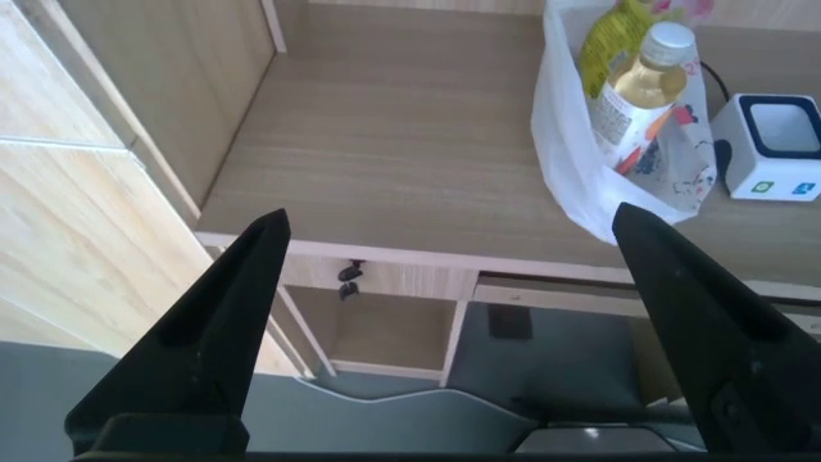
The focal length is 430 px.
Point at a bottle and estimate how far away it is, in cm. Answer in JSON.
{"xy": [645, 85], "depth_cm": 39.3}
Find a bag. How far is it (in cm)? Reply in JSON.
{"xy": [665, 186], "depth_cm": 46.8}
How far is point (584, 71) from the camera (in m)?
0.544
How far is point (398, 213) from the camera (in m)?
0.480
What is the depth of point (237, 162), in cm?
52.1
